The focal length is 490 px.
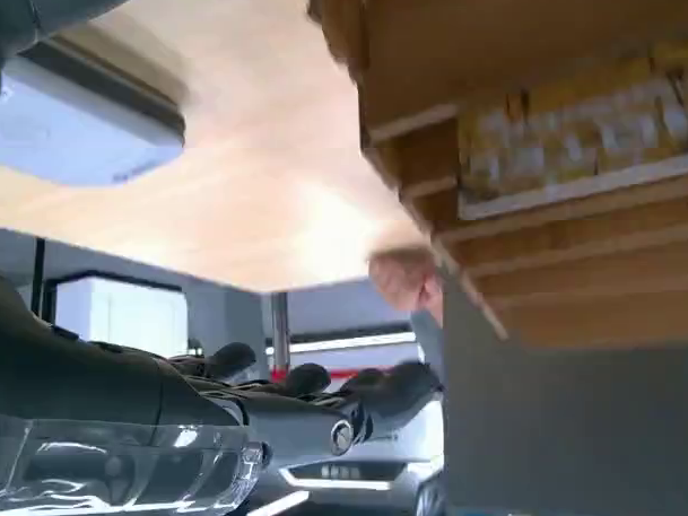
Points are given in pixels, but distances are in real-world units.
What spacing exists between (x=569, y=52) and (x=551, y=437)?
0.297 m

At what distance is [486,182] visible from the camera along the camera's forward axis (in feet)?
0.353

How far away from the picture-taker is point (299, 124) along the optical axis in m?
0.285

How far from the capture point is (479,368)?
1.256 ft

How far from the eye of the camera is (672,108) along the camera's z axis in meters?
0.095

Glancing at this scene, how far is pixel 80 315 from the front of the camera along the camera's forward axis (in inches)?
127.75

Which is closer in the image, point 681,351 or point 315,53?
point 315,53

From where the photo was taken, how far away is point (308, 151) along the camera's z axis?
321mm

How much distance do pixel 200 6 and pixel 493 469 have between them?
1.099ft

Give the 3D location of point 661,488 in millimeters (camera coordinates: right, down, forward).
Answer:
(191, 139, 304)

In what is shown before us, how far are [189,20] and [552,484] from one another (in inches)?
13.53

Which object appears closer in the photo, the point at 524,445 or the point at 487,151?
the point at 487,151

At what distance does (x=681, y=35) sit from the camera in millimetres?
103

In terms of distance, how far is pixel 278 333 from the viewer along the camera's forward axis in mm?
2075

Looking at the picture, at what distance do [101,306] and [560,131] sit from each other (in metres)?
3.630

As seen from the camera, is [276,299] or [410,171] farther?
[276,299]

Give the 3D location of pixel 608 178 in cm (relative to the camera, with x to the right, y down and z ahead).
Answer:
(5.0, -1.5, 9.5)

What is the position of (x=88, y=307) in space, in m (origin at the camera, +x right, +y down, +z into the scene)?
(-1.744, 0.339, 3.214)

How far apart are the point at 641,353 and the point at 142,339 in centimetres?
360.7

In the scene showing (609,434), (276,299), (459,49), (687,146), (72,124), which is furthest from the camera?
(276,299)

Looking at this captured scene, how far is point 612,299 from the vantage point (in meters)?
0.201

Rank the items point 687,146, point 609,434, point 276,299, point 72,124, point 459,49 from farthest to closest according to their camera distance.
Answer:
point 276,299 > point 609,434 > point 72,124 > point 459,49 > point 687,146

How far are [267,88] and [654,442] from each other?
0.315 metres
